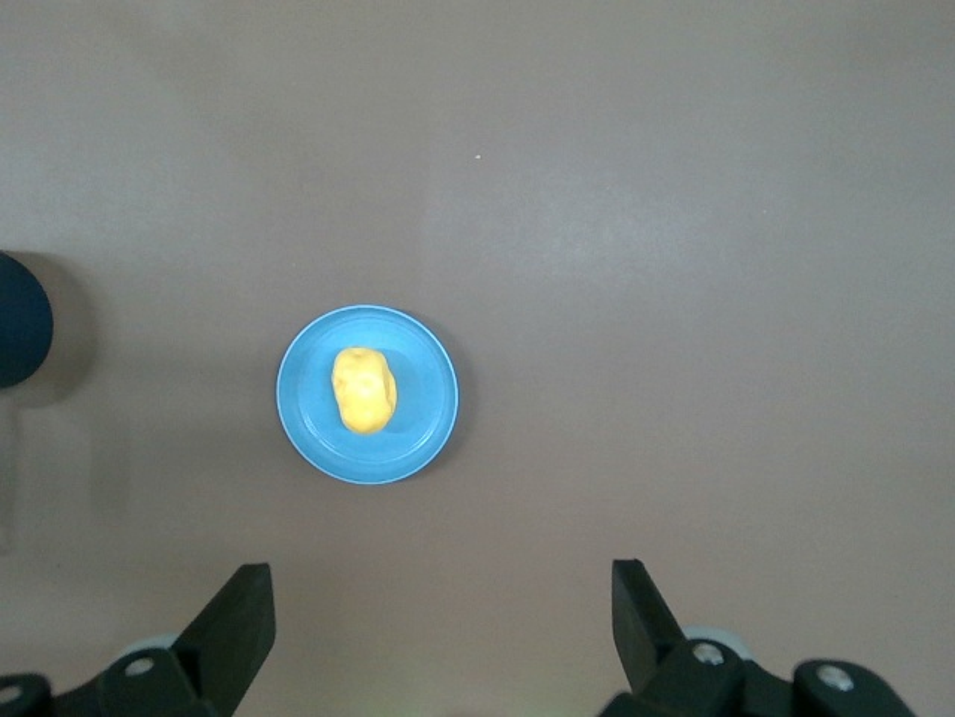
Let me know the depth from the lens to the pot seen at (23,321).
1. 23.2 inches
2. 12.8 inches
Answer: 1
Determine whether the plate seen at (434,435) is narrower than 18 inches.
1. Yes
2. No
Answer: 1
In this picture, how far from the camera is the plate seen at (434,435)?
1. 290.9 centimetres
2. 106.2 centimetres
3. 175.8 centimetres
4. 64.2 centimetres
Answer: 4
